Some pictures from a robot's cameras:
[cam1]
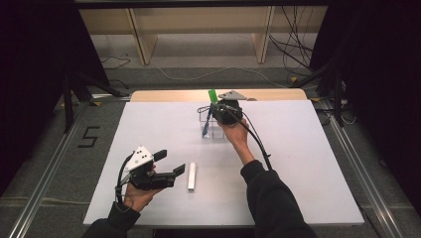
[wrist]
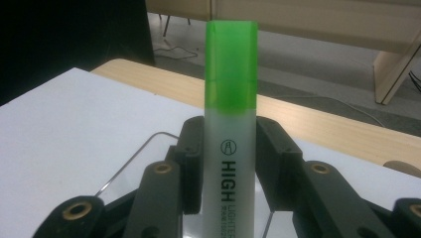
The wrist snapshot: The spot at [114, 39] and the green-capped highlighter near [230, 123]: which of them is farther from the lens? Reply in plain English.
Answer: The spot at [114, 39] sits farther back.
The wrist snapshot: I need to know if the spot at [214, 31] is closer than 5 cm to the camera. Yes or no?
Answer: No
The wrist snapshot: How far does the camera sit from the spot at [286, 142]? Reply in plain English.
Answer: I'd estimate 7.7 cm.
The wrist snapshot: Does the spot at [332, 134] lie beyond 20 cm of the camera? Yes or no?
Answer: Yes
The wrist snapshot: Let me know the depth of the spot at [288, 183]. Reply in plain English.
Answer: Roughly 7.3 cm.
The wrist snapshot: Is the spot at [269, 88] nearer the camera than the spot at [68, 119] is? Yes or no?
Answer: No
